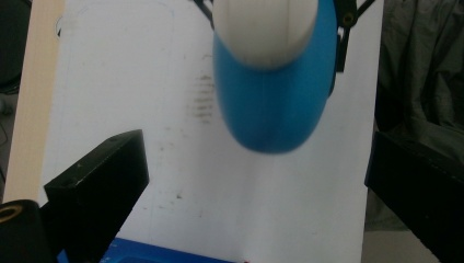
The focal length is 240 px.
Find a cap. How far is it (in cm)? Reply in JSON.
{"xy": [265, 27], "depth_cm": 7.5}
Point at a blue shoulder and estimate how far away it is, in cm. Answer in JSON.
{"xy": [274, 103], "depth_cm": 9.7}
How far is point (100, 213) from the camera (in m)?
0.069
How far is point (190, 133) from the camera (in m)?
0.355
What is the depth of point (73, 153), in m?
0.385
